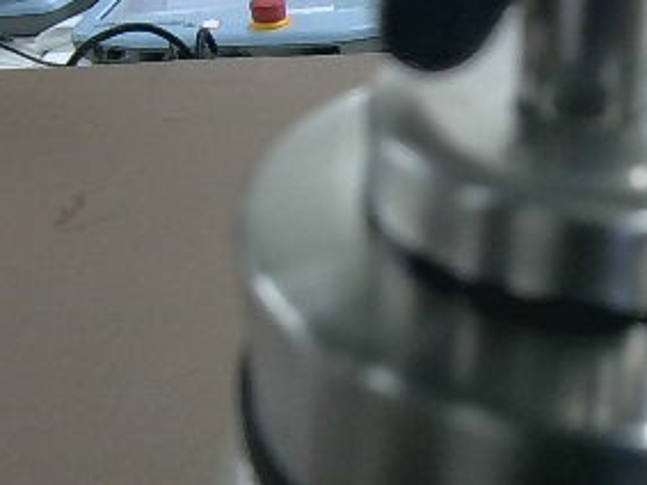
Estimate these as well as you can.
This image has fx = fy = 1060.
Operator: Which one is farther, camera-wise: the point at (24, 213) or the point at (545, 287)?
Robot: the point at (24, 213)
Operator: quick q: the point at (549, 330) under 40 centimetres from the cam? True or false?
Robot: true
Operator: which one closer to camera, the point at (5, 291) or the point at (261, 99)?
Robot: the point at (5, 291)
